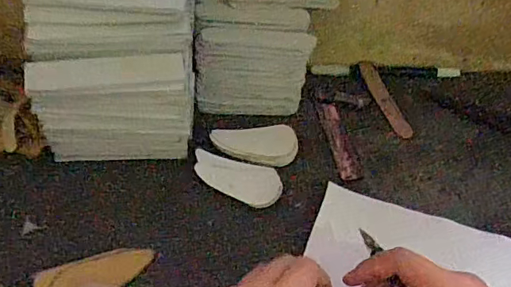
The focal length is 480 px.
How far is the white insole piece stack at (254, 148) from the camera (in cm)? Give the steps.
Endpoints: (213, 145), (297, 139)
Actual size ≈ 7.1 cm
Apparent size = √((297 - 213)² + (145 - 139)²) = 84 px
Distance from the camera = focal length × actual size / apparent size = 480 × 7.1 / 84 = 40.6 cm
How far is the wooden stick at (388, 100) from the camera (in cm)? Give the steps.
Endpoints: (361, 62), (407, 138)
Actual size ≈ 8.4 cm
Apparent size = √((407 - 361)² + (138 - 62)²) = 89 px
Distance from the camera = focal length × actual size / apparent size = 480 × 8.4 / 89 = 45.3 cm
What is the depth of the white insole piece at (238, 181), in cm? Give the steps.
Endpoints: (193, 168), (282, 192)
Actual size ≈ 7.3 cm
Apparent size = √((282 - 193)² + (192 - 168)²) = 92 px
Distance from the camera = focal length × actual size / apparent size = 480 × 7.3 / 92 = 38.1 cm
